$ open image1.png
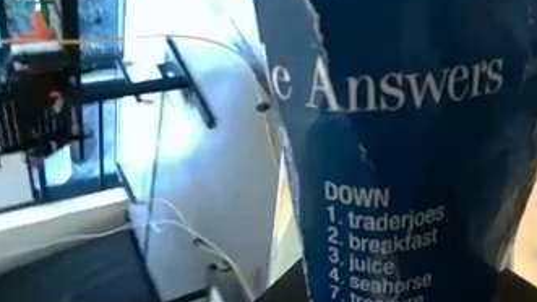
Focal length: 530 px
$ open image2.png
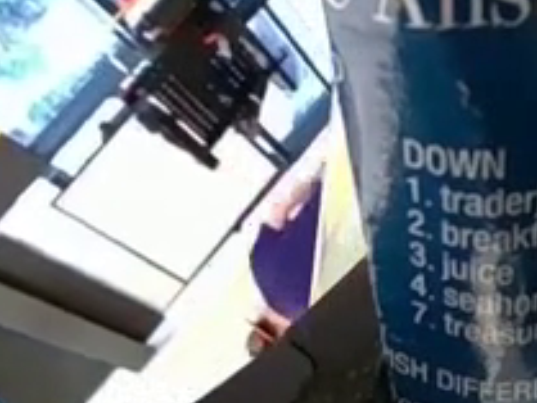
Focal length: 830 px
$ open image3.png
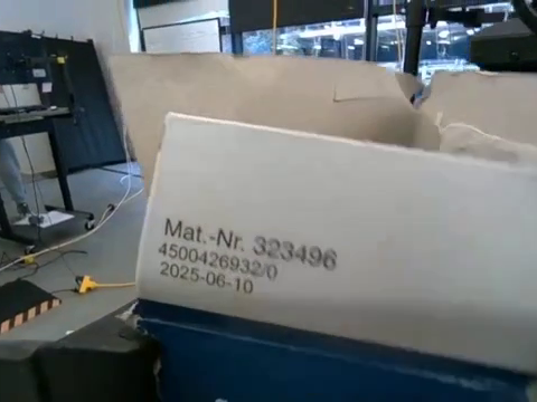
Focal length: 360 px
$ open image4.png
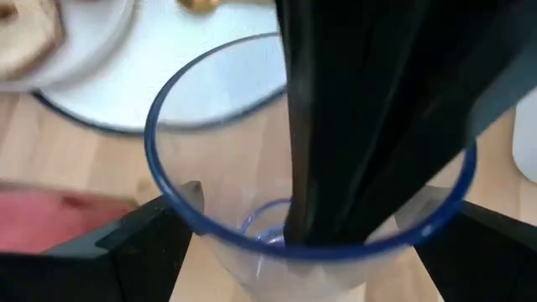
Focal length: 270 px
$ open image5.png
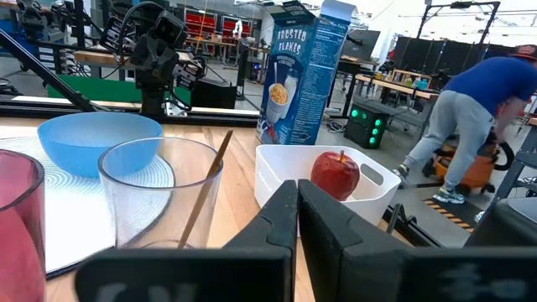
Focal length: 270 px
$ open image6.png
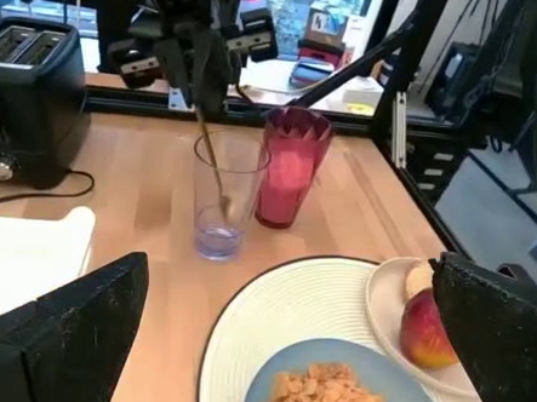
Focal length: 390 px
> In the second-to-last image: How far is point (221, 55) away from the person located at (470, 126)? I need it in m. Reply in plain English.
My estimate is 4.56 metres.
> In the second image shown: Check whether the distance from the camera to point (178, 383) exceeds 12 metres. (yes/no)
No.
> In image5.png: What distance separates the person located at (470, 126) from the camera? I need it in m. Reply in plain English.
Roughly 2.26 metres.
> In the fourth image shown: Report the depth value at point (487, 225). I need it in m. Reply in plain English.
0.07 metres from the camera.
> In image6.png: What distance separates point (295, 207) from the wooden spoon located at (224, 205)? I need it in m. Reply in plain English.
Roughly 0.15 metres in a straight line.
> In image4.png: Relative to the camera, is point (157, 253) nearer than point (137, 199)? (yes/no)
Yes.
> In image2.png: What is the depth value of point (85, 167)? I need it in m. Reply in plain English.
Around 4.25 metres.
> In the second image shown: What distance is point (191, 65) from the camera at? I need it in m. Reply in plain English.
Point (191, 65) sits about 2.53 metres away.
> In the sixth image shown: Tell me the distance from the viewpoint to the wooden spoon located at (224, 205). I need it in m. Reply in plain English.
The wooden spoon located at (224, 205) sits about 0.44 metres away.
